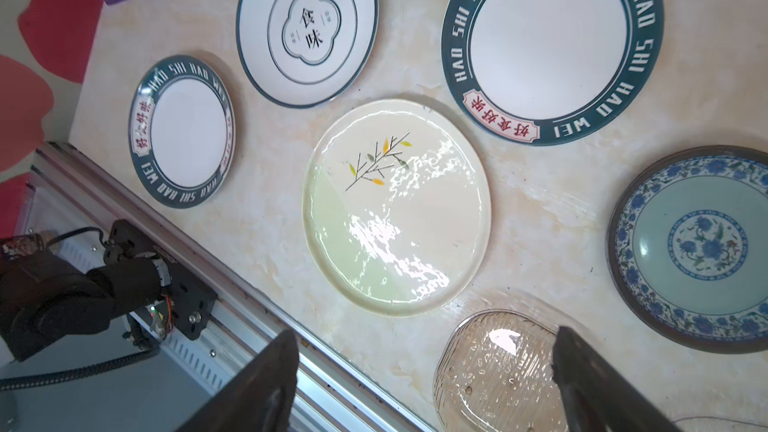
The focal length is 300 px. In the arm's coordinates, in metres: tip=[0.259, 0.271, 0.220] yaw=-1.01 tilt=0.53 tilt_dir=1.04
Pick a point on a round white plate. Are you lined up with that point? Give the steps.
Round white plate: at (307, 5)
Going straight down, the gripper lands at: (478, 233)
Gap right in the picture ≈ -0.197 m
Gap up in the picture ≈ 0.236 m
Picture right, in the arm's axes = (cos(yaw), sin(yaw)) = (cos(-1.01), sin(-1.01)) = (0.532, -0.847)
Picture up, in the arm's axes = (-sin(yaw), cos(yaw)) = (0.847, 0.532)
Move = gap right · picture right + gap up · picture up = -0.197 · (0.532, -0.847) + 0.236 · (0.847, 0.532) = (0.095, 0.292) m
New position = tip + move = (0.259, 0.271) + (0.095, 0.292) = (0.354, 0.563) m
Distance to move = √(0.095² + 0.292²) = 0.307 m
Lined up (within 0.02 m)? 0.307 ≥ 0.02, so no
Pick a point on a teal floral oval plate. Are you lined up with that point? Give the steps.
Teal floral oval plate: at (726, 232)
Going straight down, the gripper lands at: (478, 233)
Gap right in the picture ≈ 0.198 m
Gap up in the picture ≈ 0.011 m
Picture right, in the arm's axes = (cos(yaw), sin(yaw)) = (cos(-1.01), sin(-1.01)) = (0.532, -0.847)
Picture up, in the arm's axes = (-sin(yaw), cos(yaw)) = (0.847, 0.532)
Move = gap right · picture right + gap up · picture up = 0.198 · (0.532, -0.847) + 0.011 · (0.847, 0.532) = (0.115, -0.162) m
New position = tip + move = (0.259, 0.271) + (0.115, -0.162) = (0.374, 0.109) m
Distance to move = √(0.115² + (-0.162)²) = 0.199 m
Lined up (within 0.02 m)? 0.199 ≥ 0.02, so no
